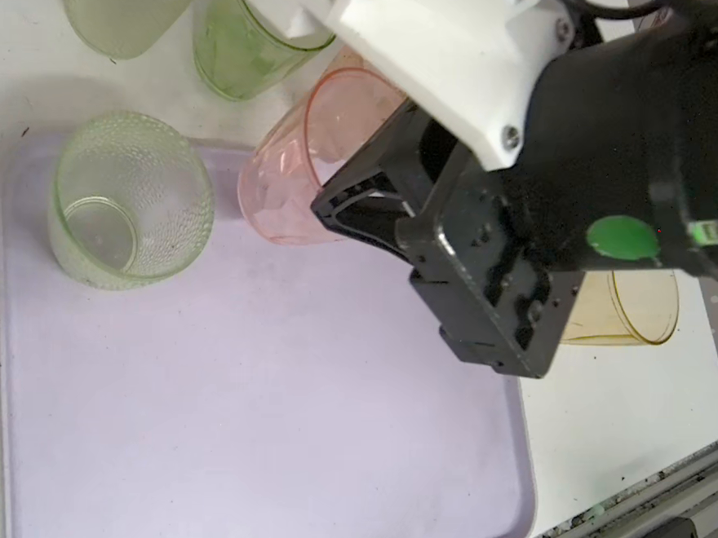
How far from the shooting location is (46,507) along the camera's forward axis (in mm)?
244

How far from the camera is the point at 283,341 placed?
13.95 inches

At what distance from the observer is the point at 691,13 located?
0.465 feet

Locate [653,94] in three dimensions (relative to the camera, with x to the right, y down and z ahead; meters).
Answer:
(0.061, -0.035, 0.141)

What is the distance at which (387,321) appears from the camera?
0.415 m

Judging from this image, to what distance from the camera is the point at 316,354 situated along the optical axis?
369 millimetres

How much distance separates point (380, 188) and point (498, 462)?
329mm

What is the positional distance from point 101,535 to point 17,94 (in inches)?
9.06

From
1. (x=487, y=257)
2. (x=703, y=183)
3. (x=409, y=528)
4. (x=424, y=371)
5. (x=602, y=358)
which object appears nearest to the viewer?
(x=703, y=183)

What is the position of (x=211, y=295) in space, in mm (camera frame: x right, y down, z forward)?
(-91, 15, 328)

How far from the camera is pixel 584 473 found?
53.0 centimetres

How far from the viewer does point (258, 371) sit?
33.8 cm

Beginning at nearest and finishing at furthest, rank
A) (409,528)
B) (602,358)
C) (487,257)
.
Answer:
(487,257) → (409,528) → (602,358)

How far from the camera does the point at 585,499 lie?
1.719 feet

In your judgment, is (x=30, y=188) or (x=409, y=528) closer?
(x=30, y=188)

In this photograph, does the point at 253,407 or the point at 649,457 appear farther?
the point at 649,457

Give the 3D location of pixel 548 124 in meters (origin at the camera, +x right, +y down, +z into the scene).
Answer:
(0.045, -0.033, 0.155)

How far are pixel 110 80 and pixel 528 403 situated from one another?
15.75 inches

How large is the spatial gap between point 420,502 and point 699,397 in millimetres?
410

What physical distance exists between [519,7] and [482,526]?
0.374 metres

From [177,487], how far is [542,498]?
32.0cm

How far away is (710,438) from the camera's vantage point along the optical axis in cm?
67.1
